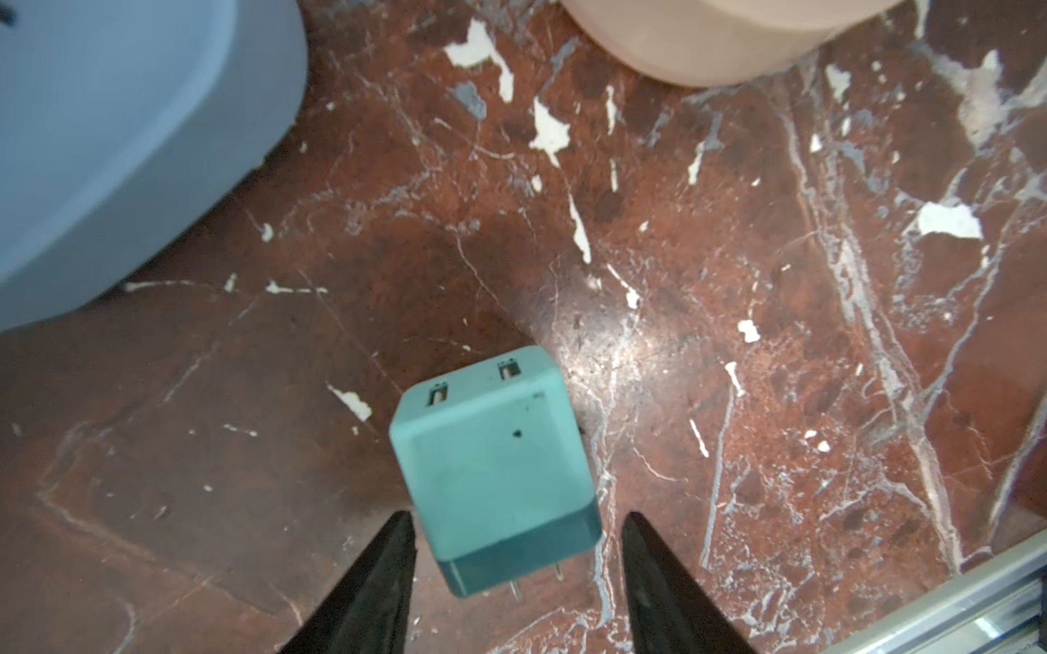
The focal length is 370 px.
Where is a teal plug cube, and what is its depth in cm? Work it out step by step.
Position in the image: (485, 428)
Opposite edges: (413, 500), (580, 441)
Apparent span = sqrt((580 - 413)**2 + (500 - 441)**2) = 177 px
Actual span ~ 3.9 cm
Depth = focal length * actual span / apparent span = 370 * 3.9 / 177 = 8.2 cm
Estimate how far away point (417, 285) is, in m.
0.09
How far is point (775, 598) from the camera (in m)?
0.14
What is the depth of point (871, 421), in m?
0.13
